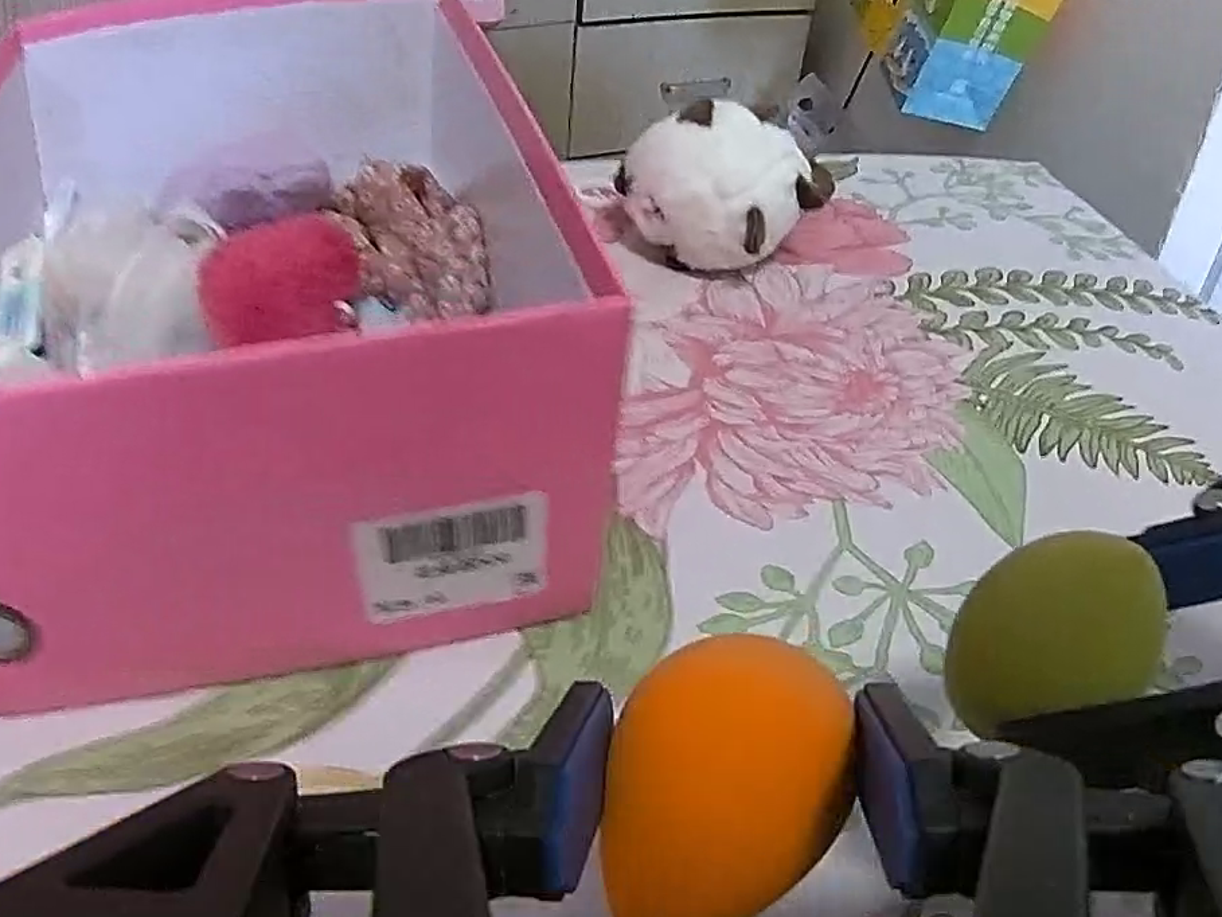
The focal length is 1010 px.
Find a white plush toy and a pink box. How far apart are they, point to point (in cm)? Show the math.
White plush toy: at (714, 184), depth ≈ 40.6 cm
Pink box: at (207, 519), depth ≈ 20.9 cm
Offset in the image plane ≈ 17.4 cm
Depth offset = 40.6 - 20.9 = 19.7 cm
Distance = √(offset in the image plane² + depth offset²) = √(17.4² + 19.7²) = 26.3 cm
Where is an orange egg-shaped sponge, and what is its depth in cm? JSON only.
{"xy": [729, 768], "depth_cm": 13.6}
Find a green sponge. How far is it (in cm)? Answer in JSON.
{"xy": [1065, 621], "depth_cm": 17.6}
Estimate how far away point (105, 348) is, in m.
0.314
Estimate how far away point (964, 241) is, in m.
0.504
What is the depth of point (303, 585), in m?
0.235
